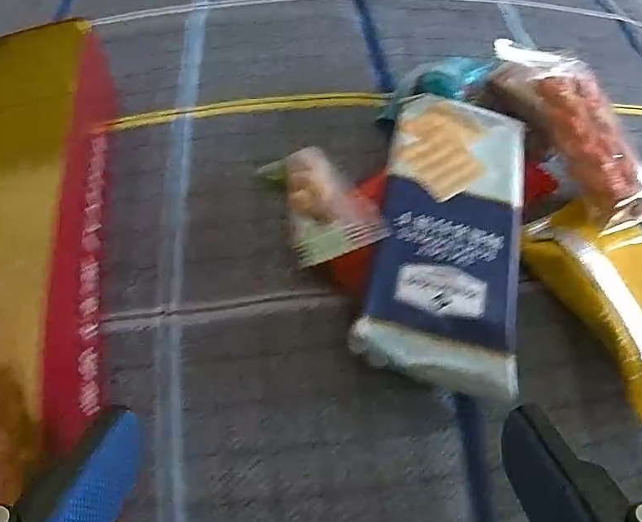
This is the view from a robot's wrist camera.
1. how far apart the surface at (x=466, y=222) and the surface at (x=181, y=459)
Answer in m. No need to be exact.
0.13 meters
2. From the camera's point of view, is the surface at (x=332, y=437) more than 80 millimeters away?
Yes
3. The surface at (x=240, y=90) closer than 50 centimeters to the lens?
Yes
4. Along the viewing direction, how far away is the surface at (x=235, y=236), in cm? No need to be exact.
20 centimeters
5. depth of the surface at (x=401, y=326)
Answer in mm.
158 millimeters
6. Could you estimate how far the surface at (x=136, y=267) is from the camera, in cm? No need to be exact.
19 centimeters
